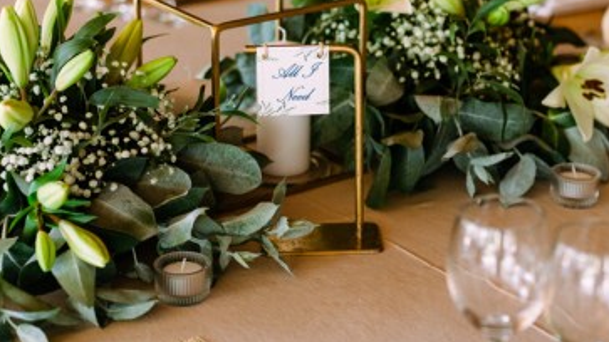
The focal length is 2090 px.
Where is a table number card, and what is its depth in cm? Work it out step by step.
Location: (292, 81)
Opposite edges: (257, 64), (329, 96)
Size in pixels = √((329 − 257)² + (96 − 64)²) = 79 px
Actual size ≈ 7.5 cm
Depth = focal length × actual size ÷ size in pixels = 2090 × 7.5 ÷ 79 = 198.4 cm
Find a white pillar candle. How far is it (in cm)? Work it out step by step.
Location: (286, 143)
Opposite edges: (279, 116), (292, 175)
Size in pixels = √((292 − 279)² + (175 − 116)²) = 60 px
Actual size ≈ 6.2 cm
Depth = focal length × actual size ÷ size in pixels = 2090 × 6.2 ÷ 60 = 216.0 cm
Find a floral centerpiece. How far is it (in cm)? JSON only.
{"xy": [24, 176], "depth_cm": 190.8}
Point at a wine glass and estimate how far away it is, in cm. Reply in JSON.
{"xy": [499, 302], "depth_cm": 168.3}
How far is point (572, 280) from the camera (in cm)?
167.6
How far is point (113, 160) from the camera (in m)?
1.966
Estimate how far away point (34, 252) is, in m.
1.894
